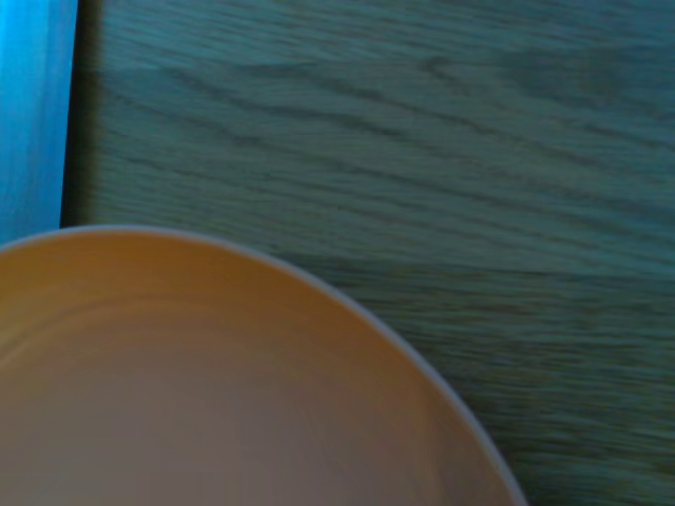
Now determine: the surface at [441, 149] or the surface at [88, 144], which is farther from the camera?
the surface at [88, 144]
how far away is the surface at [231, 85] from the surface at [266, 57]
1.3 cm
how far away is the surface at [581, 408] from the camera in this shot
15.0 cm
Find the depth of the surface at [485, 113].
15.7 cm
Where along the depth axis is the surface at [266, 57], counting from the camera?
17.6 cm
How far away does the surface at [231, 85] sit from the point where this was shot?
18.0 cm
Let me check the distance from the surface at [581, 408] to the surface at [441, 149].
7.1 cm
From where this photo was taken, how far away is the surface at [554, 339]?
15.2 cm
